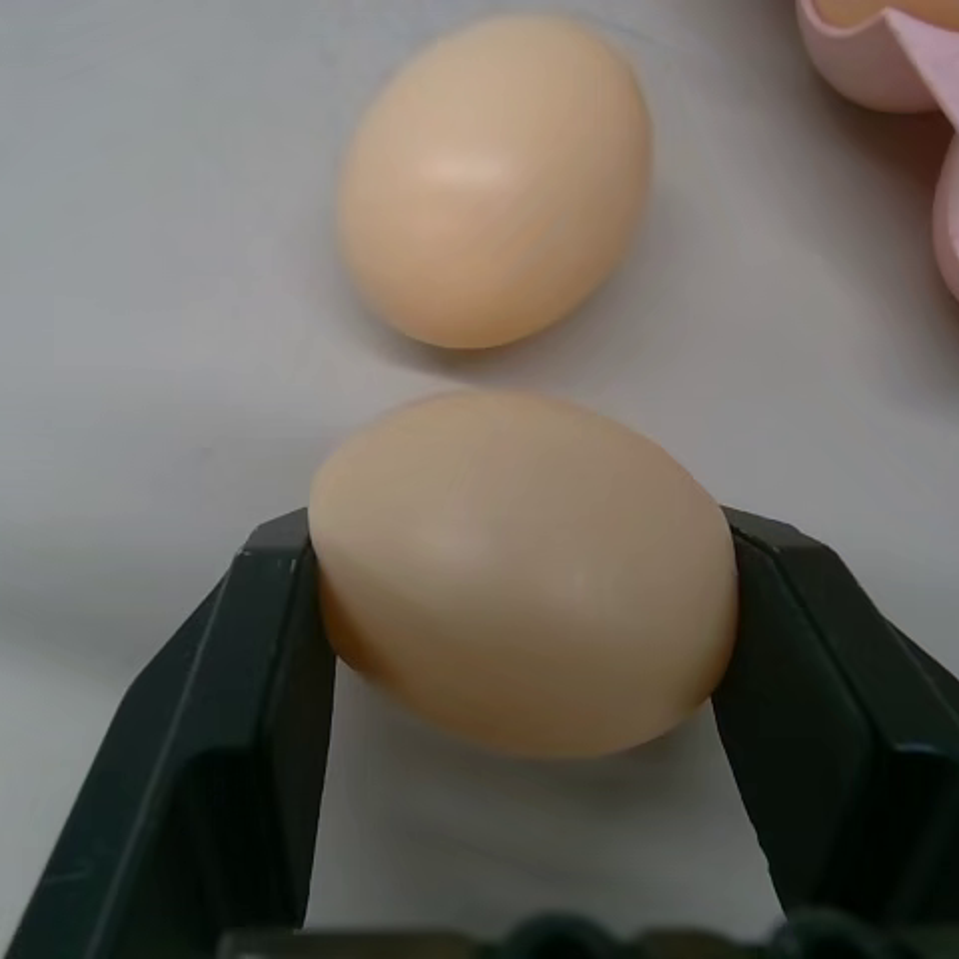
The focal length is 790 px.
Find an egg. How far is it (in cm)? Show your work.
Position in the image: (528, 568)
Endpoints: (320, 574), (734, 574)
Apparent size = 734 − 320 = 414 px
True size ≈ 4.1 cm
Depth = focal length × true size / apparent size = 790 × 4.1 / 414 = 7.8 cm
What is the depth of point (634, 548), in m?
0.074
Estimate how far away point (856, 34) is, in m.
0.108
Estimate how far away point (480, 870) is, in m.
0.083
